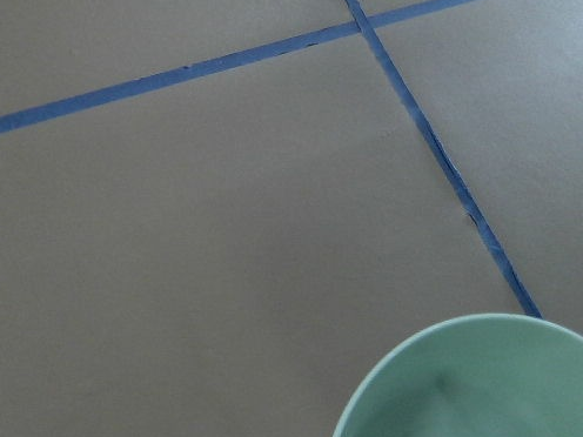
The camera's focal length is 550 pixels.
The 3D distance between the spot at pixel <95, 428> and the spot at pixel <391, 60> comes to 29.6 cm.
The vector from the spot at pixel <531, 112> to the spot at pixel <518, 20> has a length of 8.2 cm.
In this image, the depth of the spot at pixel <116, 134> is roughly 31.3 cm.
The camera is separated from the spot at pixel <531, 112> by 40.6 cm.
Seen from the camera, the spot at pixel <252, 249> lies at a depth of 31.3 cm.
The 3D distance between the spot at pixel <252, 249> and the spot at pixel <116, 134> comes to 10.2 cm.
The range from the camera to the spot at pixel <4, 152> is 29.2 cm.
